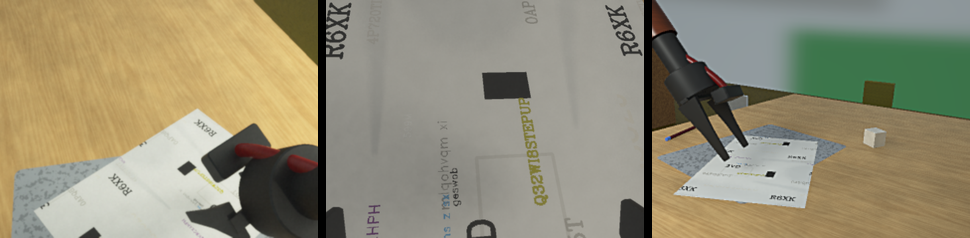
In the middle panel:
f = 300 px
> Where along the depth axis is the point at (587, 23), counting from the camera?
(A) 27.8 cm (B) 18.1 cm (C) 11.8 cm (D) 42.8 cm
B
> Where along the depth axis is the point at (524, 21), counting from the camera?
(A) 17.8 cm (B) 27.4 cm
A
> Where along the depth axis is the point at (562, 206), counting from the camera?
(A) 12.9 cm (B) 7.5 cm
A
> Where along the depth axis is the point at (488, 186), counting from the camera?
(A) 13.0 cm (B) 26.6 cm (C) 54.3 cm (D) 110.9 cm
A
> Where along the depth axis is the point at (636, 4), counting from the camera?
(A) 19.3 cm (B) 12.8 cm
A
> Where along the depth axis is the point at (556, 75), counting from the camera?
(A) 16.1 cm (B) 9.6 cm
A
